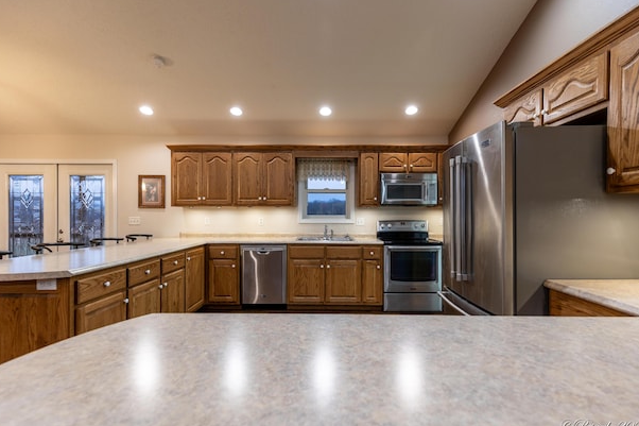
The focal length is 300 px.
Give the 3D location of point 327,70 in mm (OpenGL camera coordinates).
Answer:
(87, 1522, -3224)

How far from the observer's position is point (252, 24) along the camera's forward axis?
109 inches

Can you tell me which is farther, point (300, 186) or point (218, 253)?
point (300, 186)

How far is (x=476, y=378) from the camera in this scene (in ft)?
1.77

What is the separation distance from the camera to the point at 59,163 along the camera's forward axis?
427 centimetres

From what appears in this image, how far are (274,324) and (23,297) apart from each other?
175 cm

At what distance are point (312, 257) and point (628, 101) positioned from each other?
289cm

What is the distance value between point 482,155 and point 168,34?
292cm

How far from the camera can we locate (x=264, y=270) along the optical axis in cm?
362

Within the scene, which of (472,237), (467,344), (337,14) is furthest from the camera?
(337,14)

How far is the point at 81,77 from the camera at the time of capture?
131 inches

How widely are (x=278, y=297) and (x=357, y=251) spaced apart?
1.10 m

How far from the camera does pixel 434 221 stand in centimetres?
417

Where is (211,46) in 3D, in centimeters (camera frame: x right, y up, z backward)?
(-105, 163, -296)

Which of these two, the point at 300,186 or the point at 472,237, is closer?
the point at 472,237

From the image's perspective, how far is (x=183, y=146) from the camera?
3.92m

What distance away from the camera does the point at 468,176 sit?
1950 mm

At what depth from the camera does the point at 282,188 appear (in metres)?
3.94

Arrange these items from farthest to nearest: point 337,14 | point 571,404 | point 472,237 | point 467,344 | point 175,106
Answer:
1. point 175,106
2. point 337,14
3. point 472,237
4. point 467,344
5. point 571,404

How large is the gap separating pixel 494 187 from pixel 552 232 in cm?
38

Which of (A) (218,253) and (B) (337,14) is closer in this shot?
(B) (337,14)

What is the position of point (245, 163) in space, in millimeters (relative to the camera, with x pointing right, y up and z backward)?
(-964, 652, -3947)

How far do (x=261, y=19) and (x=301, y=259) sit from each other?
8.16 feet
